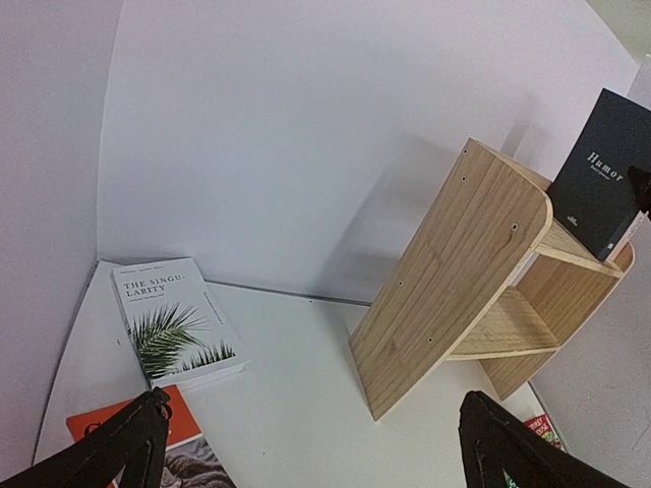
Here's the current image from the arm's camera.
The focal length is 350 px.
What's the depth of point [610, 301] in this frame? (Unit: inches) 25.8 in.
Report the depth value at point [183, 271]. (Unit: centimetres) 65.6 cm.
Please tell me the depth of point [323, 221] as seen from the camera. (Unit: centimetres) 71.5 cm.
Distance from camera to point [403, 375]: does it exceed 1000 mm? No.
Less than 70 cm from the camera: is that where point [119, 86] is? Yes.
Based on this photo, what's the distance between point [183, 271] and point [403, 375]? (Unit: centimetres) 45.7 cm.
